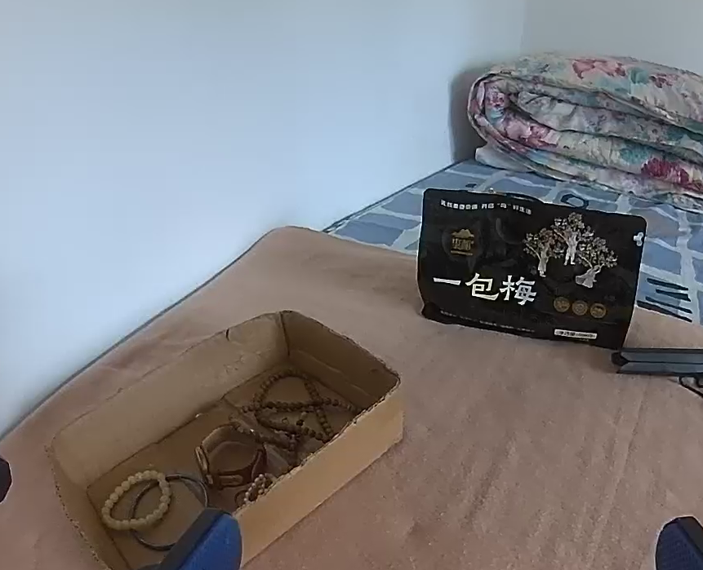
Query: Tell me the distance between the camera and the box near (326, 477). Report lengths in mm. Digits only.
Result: 336
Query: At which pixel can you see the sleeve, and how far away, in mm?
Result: Not in frame
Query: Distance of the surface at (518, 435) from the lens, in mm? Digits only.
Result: 394
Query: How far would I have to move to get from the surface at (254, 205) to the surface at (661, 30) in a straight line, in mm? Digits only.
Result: 1325
